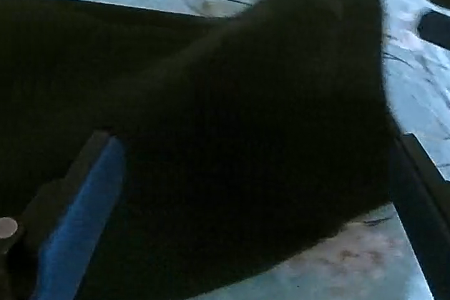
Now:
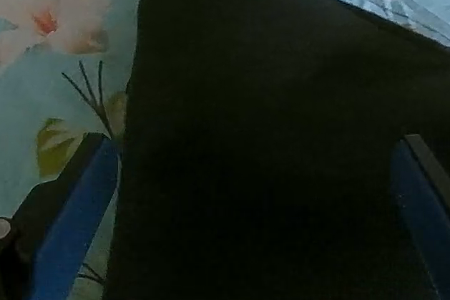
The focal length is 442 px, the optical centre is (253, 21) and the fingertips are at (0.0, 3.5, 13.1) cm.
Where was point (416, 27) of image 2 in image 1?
[216, 2]
